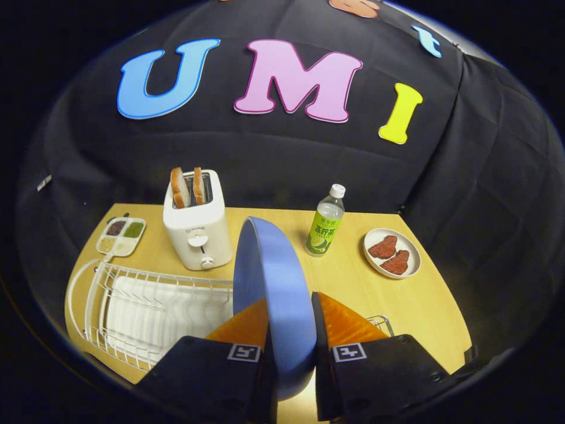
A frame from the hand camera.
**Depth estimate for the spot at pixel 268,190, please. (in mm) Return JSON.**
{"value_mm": 652}

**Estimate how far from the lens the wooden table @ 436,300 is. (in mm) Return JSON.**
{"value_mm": 354}

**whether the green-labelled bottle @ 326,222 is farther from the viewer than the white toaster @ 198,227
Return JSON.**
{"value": true}

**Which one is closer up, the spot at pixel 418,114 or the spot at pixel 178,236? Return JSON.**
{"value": "spot at pixel 178,236"}

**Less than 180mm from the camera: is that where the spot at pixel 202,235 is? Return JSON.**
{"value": false}

